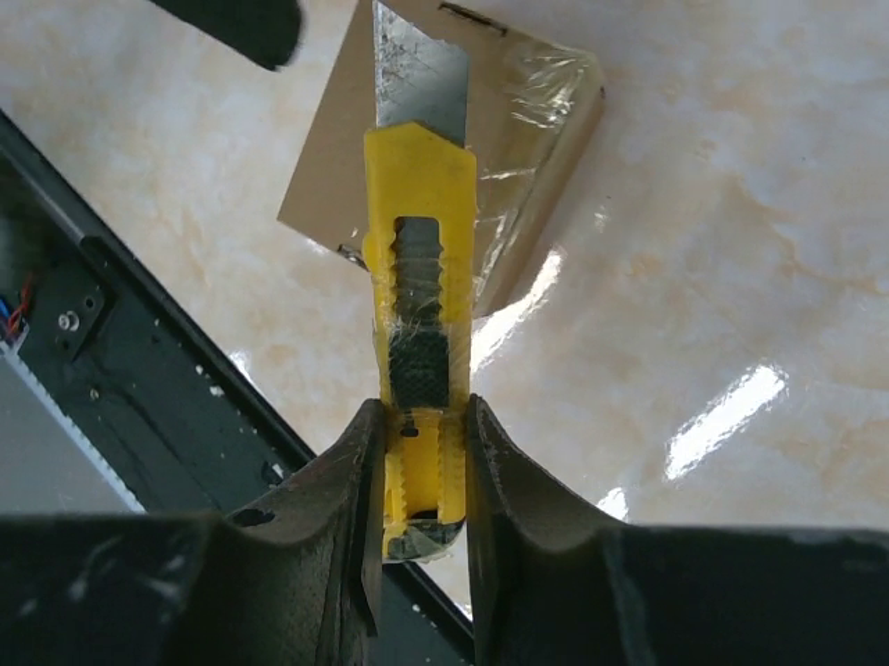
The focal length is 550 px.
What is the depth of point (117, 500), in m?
0.391
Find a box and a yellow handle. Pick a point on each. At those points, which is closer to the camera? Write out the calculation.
Box: pixel (535, 90), depth ≈ 20.3 cm
Yellow handle: pixel (421, 176), depth ≈ 10.9 cm
Depths: 10.9 < 20.3
Closer: yellow handle
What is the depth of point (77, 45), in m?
0.350
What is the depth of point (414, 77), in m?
0.101
